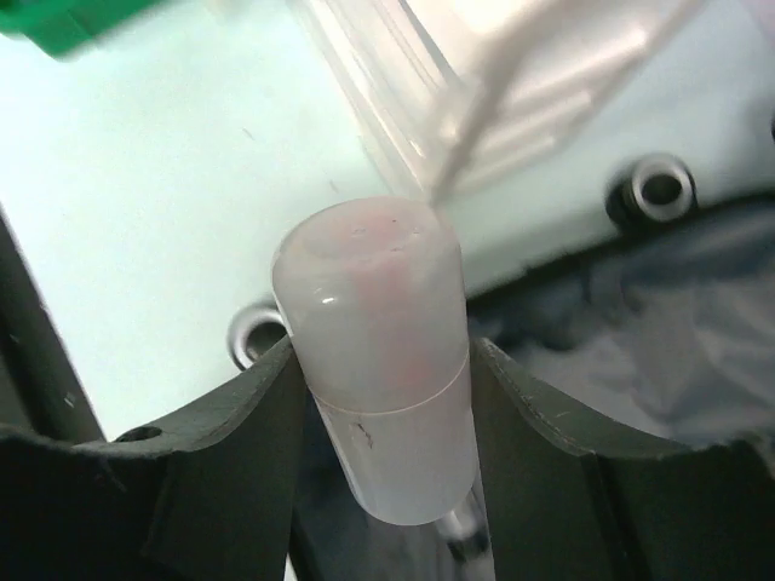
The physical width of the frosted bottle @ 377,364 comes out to 5 cm.
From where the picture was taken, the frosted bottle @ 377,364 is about 12 cm away.
